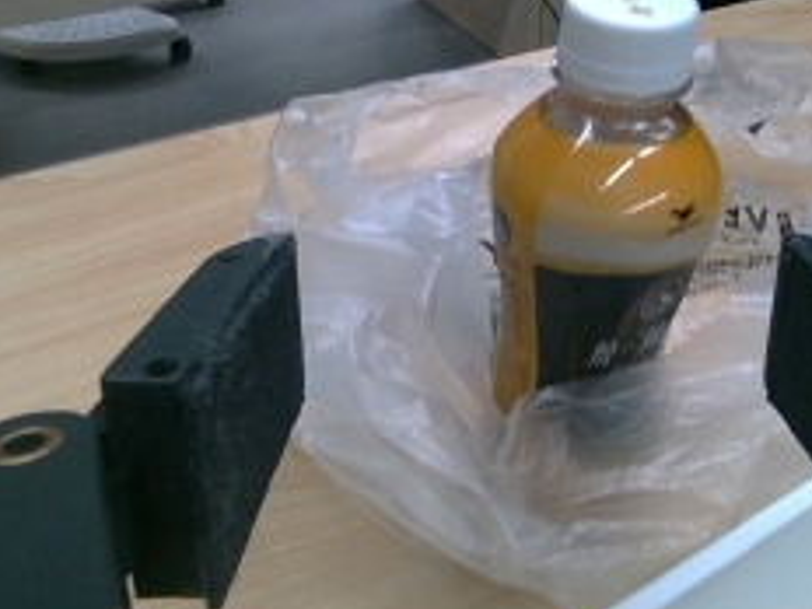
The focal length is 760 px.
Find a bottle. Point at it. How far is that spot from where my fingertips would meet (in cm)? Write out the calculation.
Where the fingertips would meet: at (520, 292), depth ≈ 11.4 cm
Bottle: at (607, 208), depth ≈ 17.2 cm
Forward = object depth - fingertip depth = 17.2 - 11.4 = 5.8 cm
Right of the fingertips ≈ 2.5 cm
Down from the fingertips ≈ -1.5 cm
Straight-line distance = √(forward² + right² + down²) = √(5.8² + 2.5² + (-1.5)²) = 6.5 cm
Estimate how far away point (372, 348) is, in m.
0.201
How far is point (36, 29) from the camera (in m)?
1.672
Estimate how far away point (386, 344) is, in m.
0.204
